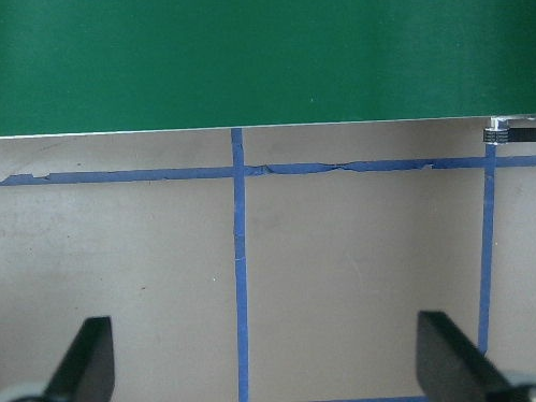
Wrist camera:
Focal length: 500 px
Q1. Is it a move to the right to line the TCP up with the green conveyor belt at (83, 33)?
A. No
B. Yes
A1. A

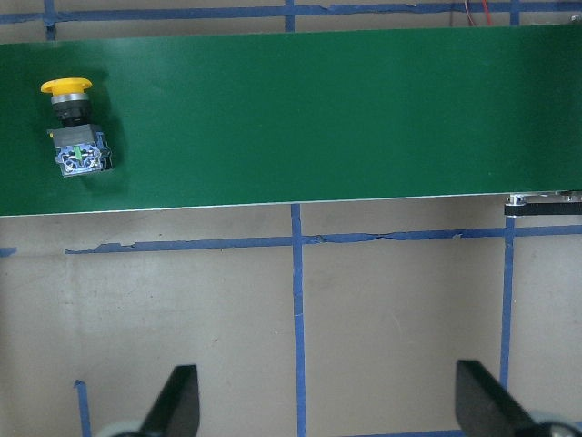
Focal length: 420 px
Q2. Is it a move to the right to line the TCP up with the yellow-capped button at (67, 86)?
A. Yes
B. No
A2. B

